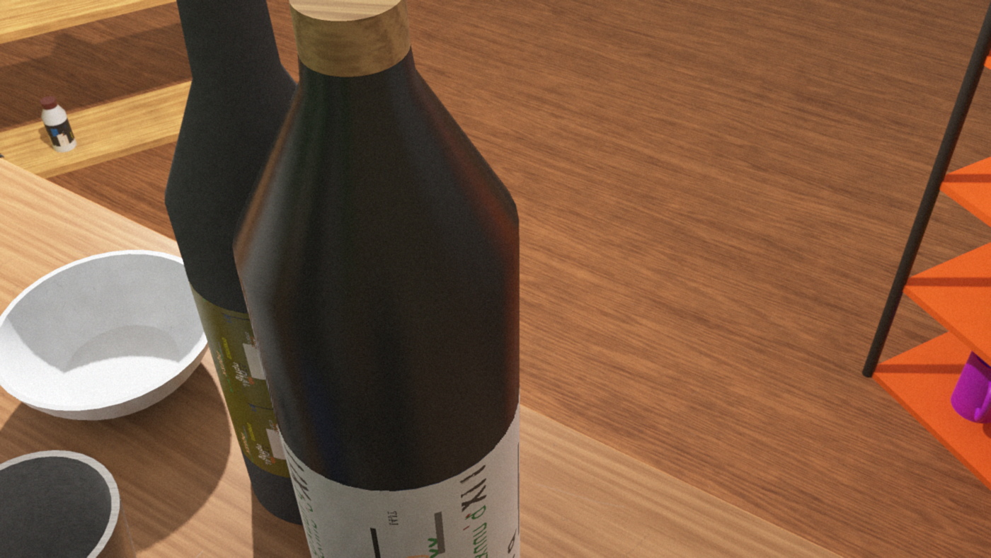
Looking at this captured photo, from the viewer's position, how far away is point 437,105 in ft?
0.94

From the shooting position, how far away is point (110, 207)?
2012 mm

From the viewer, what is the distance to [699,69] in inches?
92.15

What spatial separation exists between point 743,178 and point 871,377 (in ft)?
1.77

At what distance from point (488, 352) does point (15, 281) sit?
44.4 cm

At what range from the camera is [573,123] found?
2192 millimetres

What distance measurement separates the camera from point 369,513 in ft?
1.14

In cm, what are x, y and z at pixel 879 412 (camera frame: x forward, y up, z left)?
(160.7, -21.0, -60.5)

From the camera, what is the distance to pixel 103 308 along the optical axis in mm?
604

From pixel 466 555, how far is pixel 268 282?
143 mm

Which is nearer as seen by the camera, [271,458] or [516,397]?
[516,397]

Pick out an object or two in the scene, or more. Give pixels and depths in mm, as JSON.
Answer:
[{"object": "bottle", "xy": [385, 302], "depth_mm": 282}]

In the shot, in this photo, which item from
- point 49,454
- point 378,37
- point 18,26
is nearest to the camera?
point 378,37

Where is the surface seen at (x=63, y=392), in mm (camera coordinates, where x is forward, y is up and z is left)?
(566, -63, 240)

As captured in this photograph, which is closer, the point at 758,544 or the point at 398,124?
the point at 398,124

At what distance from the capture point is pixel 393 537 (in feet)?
1.17

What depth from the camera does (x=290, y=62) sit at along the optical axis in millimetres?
2391

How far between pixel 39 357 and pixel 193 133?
269 millimetres
